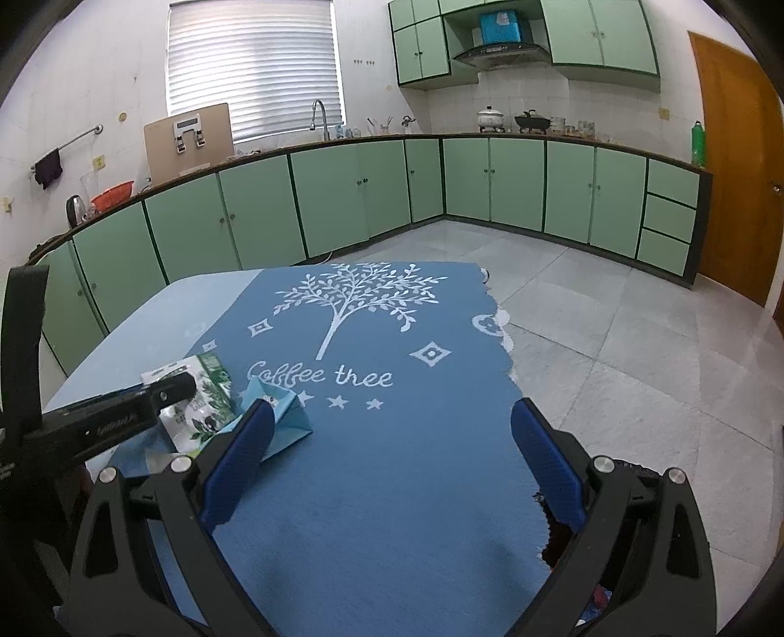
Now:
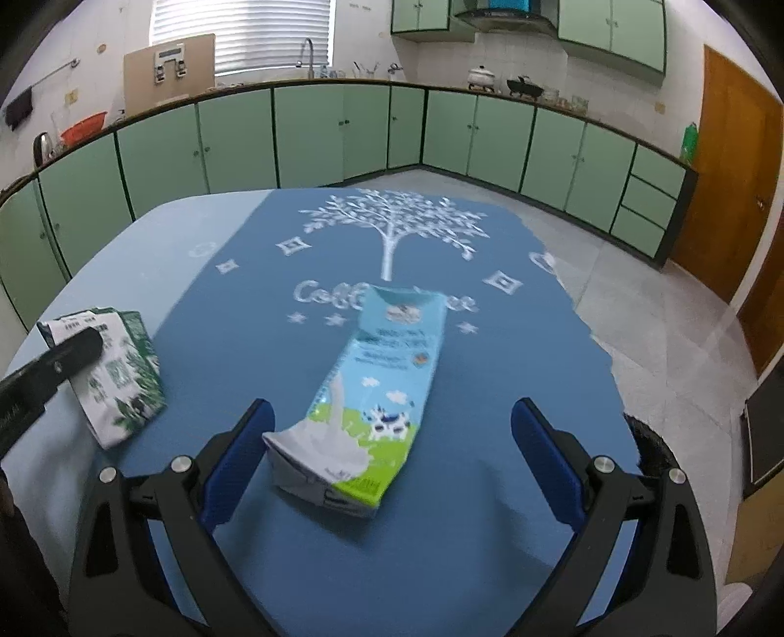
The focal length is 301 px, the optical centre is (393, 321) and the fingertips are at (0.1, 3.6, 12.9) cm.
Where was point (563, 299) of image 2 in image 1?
[498, 363]
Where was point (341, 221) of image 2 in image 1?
[306, 301]
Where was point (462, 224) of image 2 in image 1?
[418, 291]
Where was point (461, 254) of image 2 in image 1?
[401, 327]
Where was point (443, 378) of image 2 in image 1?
[329, 451]
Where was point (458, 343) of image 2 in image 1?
[359, 420]
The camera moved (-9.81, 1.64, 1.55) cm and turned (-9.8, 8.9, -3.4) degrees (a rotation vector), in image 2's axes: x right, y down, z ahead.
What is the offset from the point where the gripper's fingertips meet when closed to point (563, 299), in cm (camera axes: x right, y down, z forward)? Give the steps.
In image 1: (498, 363)
Lens distortion: too large to triangulate
Depth: about 22.4 cm
Right of the camera: about 14.3 cm
Down from the camera: about -1.8 cm
Offset = (right, down, depth) - fingertips = (14.3, -1.8, 22.4) - (0.1, 3.6, 12.9) = (14.2, -5.4, 9.5) cm
Between the fingers? no
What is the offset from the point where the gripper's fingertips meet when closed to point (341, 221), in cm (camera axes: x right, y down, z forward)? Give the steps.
In image 1: (306, 301)
Lens distortion: small
Corrected for the turn = (306, 301) rotated by (9.8, -8.9, 3.4) degrees = (252, 238)
Shift in x = 252 - 341 = -89 px
Pixels from centre = 252 - 393 = -141 px
Depth = (focal length * move right - pixels from centre * move ahead) / shift = (301 * (-9.81) - (-141) * 1.55) / (-89) = (-2952.81 - (-218.55)) / (-89) = -2734.26 / (-89) = 30.7 cm
Right of the camera: about -5.6 cm
Down from the camera: about -10.6 cm
Offset = (right, down, depth) - fingertips = (-5.6, -10.6, 30.7) - (0.1, 3.6, 12.9) = (-5.7, -14.2, 17.8) cm
Between the fingers? no
